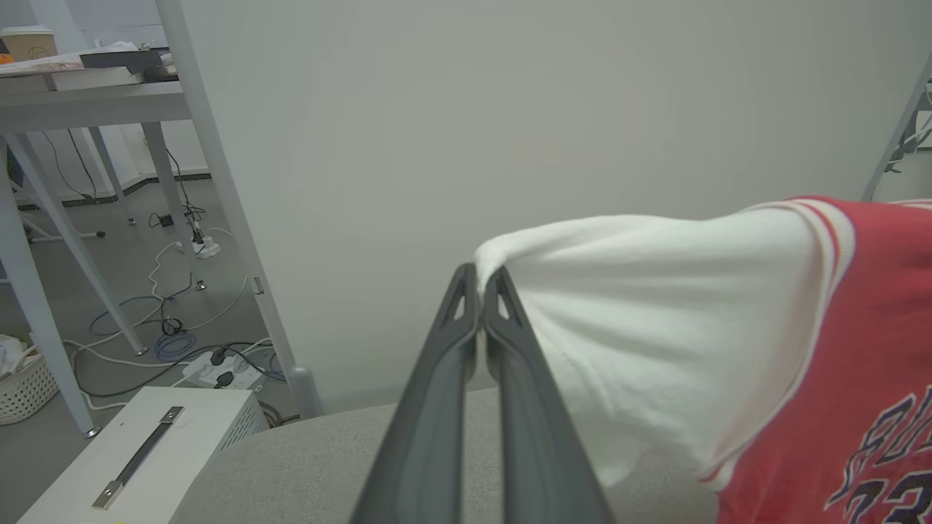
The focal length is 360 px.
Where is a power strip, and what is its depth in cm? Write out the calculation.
Location: (202, 373)
Opposite edges: (183, 368), (260, 373)
Apparent size = √((260 - 183)² + (373 - 368)²) = 77 px
True size ≈ 21.3 cm
Distance = focal length × true size / apparent size = 360 × 21.3 / 77 = 99.6 cm
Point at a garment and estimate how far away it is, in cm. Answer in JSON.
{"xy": [729, 333], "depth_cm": 13.4}
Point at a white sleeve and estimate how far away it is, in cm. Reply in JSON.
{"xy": [668, 300], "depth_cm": 12.8}
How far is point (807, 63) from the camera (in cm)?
53.9
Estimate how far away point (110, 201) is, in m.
2.139
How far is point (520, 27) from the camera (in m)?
0.458
